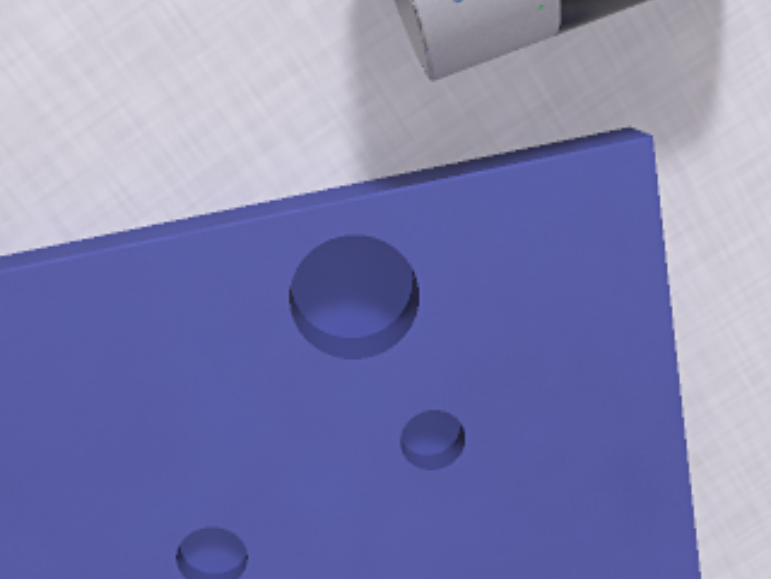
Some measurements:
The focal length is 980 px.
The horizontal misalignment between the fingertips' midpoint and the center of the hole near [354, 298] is 3.7 cm.
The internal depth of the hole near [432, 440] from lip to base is 0.7 cm.
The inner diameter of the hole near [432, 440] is 1.2 cm.
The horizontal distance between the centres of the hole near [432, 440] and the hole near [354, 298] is 3.2 cm.
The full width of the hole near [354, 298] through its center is 2.3 cm.
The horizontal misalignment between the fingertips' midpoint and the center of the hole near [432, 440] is 2.0 cm.
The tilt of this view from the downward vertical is 17°.
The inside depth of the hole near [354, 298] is 1.2 cm.
